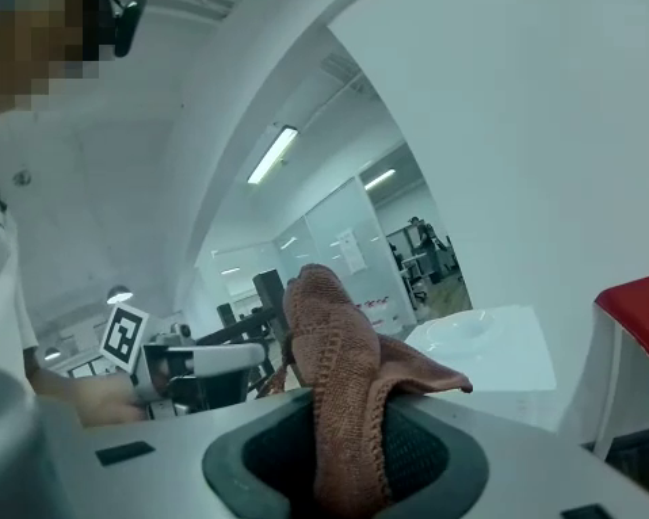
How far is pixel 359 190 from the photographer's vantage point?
300.4cm

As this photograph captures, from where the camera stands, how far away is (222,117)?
1247 mm

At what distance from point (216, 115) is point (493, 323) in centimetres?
189.4

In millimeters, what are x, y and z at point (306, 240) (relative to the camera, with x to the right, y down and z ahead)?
(-341, -368, 3978)

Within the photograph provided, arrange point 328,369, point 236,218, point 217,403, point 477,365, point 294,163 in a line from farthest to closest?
point 236,218
point 294,163
point 477,365
point 217,403
point 328,369

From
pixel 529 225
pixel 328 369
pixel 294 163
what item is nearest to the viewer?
pixel 328 369

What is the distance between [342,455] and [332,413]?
20mm

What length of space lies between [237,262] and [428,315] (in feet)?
12.618

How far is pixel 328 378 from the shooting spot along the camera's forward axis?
8.2 centimetres

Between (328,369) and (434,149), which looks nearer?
(328,369)

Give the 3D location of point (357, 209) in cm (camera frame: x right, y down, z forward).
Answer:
(49.0, -77.8, 310.7)

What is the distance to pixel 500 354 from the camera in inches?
8.53

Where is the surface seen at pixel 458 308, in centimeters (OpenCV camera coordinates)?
(191.7, 66.5, 249.5)

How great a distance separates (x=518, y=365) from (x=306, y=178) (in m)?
3.846

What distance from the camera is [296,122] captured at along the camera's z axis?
2809mm

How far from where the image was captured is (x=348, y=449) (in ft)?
0.210

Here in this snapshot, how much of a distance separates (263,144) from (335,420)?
359.3 centimetres

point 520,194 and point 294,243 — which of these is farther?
point 294,243

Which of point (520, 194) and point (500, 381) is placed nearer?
point (500, 381)

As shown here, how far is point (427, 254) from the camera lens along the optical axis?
474.0 cm

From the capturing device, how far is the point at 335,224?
11.288 ft

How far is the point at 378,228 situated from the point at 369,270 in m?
0.678

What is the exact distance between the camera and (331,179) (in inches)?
130.10
